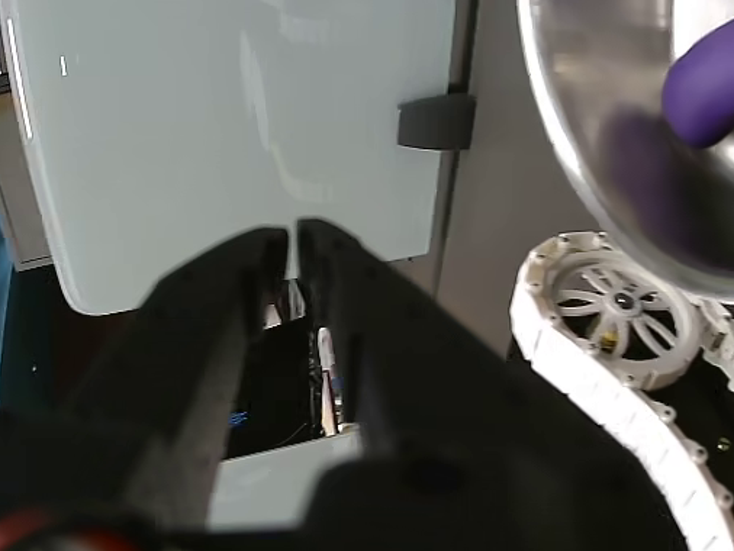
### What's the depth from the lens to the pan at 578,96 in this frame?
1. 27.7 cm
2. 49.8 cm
1.

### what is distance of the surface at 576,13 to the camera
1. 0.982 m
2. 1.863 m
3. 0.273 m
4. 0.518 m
3.

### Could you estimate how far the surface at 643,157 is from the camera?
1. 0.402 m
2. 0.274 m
2.

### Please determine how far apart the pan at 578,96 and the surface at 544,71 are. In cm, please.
2.0 cm

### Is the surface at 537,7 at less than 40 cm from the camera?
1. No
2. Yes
2.

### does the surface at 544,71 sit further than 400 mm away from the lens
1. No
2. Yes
1.

